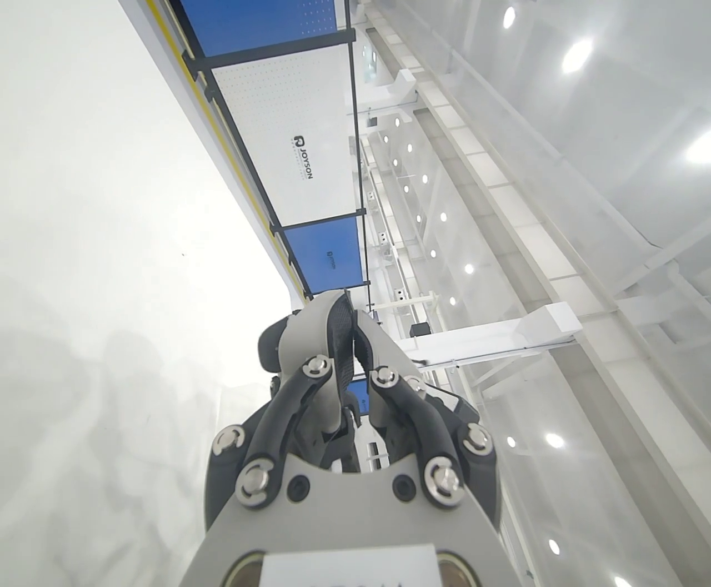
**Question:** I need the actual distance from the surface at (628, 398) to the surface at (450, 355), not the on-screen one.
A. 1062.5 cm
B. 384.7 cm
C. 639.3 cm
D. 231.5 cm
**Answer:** D

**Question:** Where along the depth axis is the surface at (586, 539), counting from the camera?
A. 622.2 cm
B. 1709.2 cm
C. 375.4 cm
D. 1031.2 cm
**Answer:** C

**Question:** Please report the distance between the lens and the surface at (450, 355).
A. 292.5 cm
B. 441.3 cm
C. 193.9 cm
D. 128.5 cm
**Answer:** B

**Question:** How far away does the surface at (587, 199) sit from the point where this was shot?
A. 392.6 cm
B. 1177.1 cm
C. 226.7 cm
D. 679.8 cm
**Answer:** A

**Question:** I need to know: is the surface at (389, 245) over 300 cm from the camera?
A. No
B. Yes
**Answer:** B

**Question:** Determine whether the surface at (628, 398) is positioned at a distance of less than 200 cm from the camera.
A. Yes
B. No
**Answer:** B

